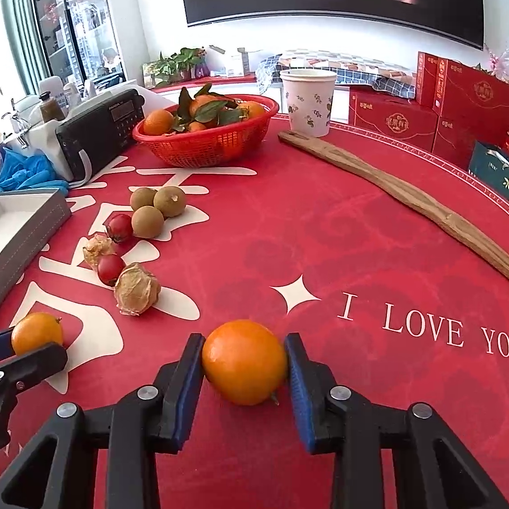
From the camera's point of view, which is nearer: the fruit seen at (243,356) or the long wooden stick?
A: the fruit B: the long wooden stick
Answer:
A: the fruit
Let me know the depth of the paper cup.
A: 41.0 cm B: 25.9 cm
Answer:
B: 25.9 cm
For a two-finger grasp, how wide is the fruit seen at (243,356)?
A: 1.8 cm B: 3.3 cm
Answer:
B: 3.3 cm
